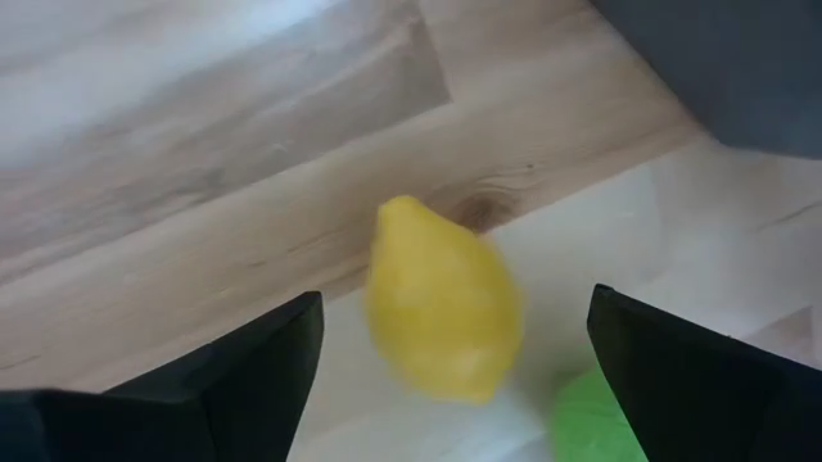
**Can I get the width of the yellow lemon located at [442, 315]?
Options: 2.1 centimeters | 0.5 centimeters | 4.3 centimeters | 1.0 centimeters**
4.3 centimeters

